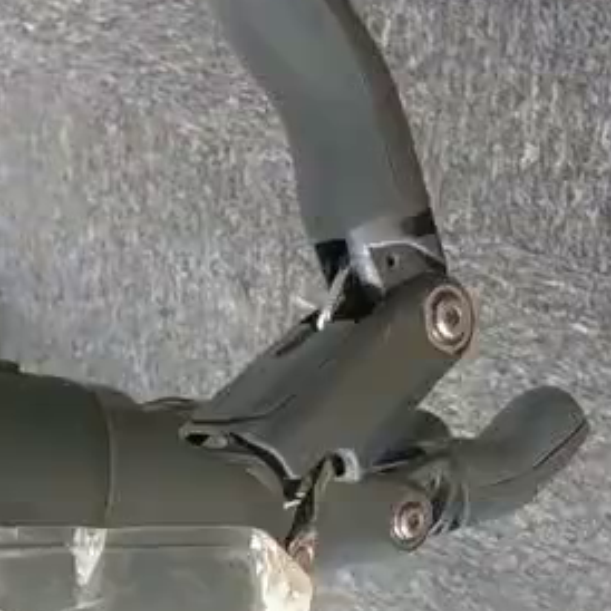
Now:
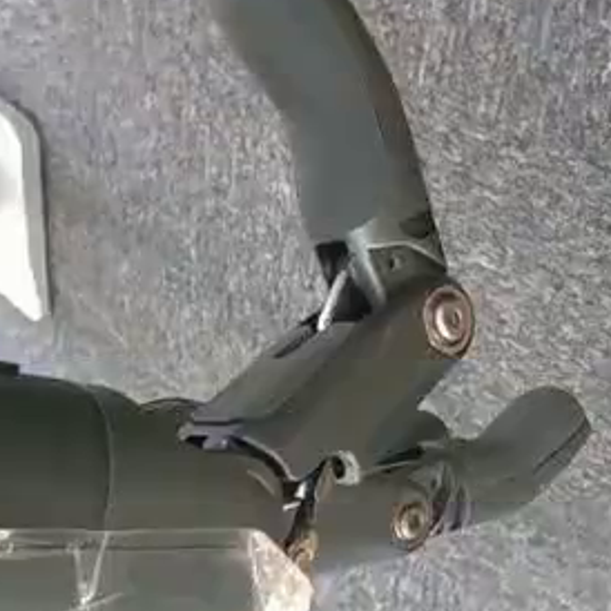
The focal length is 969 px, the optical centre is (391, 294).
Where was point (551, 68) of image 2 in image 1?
[473, 160]
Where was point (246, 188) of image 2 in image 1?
[193, 307]
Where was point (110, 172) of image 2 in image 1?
[58, 306]
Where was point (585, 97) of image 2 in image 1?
[507, 184]
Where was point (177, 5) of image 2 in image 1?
[114, 138]
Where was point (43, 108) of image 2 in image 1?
out of view
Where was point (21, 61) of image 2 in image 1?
out of view
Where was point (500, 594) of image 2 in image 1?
out of view
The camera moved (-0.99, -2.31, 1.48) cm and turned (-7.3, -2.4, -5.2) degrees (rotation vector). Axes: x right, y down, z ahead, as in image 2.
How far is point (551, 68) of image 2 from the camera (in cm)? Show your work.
Match in image 1: (473, 160)
Lens distortion: small
Corrected for the turn = (473, 160) rotated by (7.3, 2.4, 5.2) degrees = (535, 41)
Shift in y = 41 - 68 = -27 px
Pixels from centre = 41 - 294 = -253 px
Depth = (focal length * move down - pixels from centre * move ahead) / shift = (969 * (-2.31) - (-253) * 1.48) / (-27) = (-2238.39 - (-374.44)) / (-27) = -1863.95 / (-27) = 69.0 cm
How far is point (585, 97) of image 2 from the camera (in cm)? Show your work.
Match in image 1: (507, 184)
Lens distortion: small
Corrected for the turn = (507, 184) rotated by (7.3, 2.4, 5.2) degrees = (567, 69)
Shift in y = 69 - 97 = -28 px
Pixels from centre = 69 - 294 = -225 px
Depth = (focal length * move down - pixels from centre * move ahead) / shift = (969 * (-2.31) - (-225) * 1.48) / (-28) = (-2238.39 - (-333)) / (-28) = -1905.39 / (-28) = 68.0 cm
